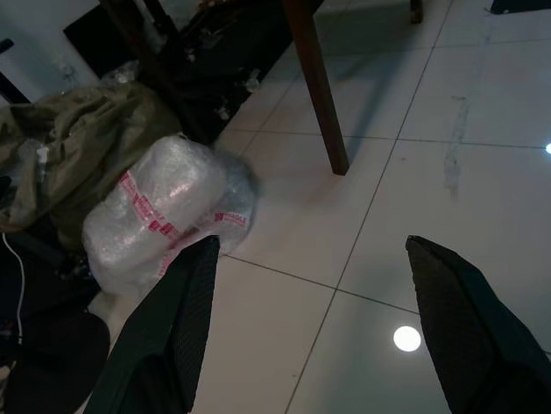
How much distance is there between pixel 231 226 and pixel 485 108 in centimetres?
83.5

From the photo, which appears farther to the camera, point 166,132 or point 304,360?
point 166,132

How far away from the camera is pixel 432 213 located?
2.959 feet

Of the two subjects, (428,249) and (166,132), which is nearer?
(428,249)

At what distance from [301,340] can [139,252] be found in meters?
0.474

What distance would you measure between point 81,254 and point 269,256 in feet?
2.008

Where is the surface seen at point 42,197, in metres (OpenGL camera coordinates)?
(-0.597, 0.024, -0.910)

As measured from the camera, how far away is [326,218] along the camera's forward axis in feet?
3.313

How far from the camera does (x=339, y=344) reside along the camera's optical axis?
2.654 feet

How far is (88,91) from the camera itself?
1141 millimetres

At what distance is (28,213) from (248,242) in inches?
22.34

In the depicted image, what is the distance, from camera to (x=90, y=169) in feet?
3.182

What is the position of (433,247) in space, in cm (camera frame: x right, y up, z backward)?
(4.4, -1.1, -10.0)

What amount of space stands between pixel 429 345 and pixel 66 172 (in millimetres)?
1032

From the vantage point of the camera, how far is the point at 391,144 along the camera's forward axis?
110.5 centimetres

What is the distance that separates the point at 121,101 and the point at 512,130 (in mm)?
1107

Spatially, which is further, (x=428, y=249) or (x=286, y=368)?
(x=286, y=368)

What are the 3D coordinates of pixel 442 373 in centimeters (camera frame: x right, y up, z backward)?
(4.1, -4.0, -8.7)

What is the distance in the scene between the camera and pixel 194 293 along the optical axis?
83 mm

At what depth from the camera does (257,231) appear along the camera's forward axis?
107.3 centimetres

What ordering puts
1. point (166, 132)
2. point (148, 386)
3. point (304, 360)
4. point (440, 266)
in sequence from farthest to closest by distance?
point (166, 132)
point (304, 360)
point (440, 266)
point (148, 386)

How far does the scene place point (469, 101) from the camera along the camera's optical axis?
1103mm

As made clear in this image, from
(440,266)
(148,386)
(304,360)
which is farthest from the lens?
(304,360)
